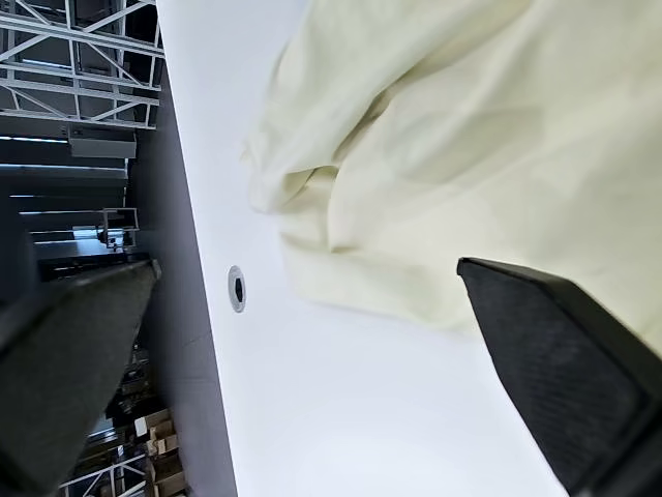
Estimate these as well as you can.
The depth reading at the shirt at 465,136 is 0.13 m.
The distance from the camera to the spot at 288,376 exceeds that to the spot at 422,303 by 0.15 m.
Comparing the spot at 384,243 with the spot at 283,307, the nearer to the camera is the spot at 384,243.
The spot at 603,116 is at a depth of 0.10 m.
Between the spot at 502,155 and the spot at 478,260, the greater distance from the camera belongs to the spot at 502,155.
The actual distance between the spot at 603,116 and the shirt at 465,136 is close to 0.05 m.
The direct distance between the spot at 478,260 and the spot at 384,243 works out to 0.10 m.
